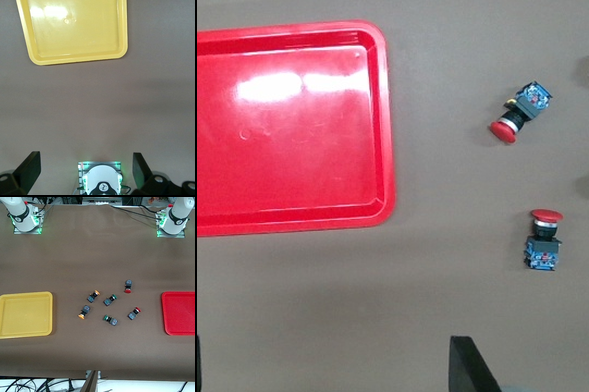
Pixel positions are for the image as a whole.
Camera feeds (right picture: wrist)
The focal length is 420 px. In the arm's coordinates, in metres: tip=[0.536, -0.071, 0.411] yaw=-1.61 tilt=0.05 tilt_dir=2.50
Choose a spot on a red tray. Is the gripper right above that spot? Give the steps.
Red tray: at (259, 125)
Spot straight below the gripper: (353, 193)
Gap right in the image ≈ -0.125 m
Gap up in the image ≈ 0.093 m
Image right, in the arm's axes = (cos(yaw), sin(yaw)) = (cos(-1.61), sin(-1.61)) = (-0.039, -0.999)
Image up, in the arm's axes = (-sin(yaw), cos(yaw)) = (0.999, -0.039)
Move = gap right × image right + gap up × image up = -0.125 × (-0.039, -0.999) + 0.093 × (0.999, -0.039) = (0.098, 0.121) m
Target = tip + move = (0.536, -0.071) + (0.098, 0.121) = (0.634, 0.050) m
Length of the move = √(0.098² + 0.121²) = 0.156 m
Lined up (within 0.02 m)? 0.156 ≥ 0.02, so no
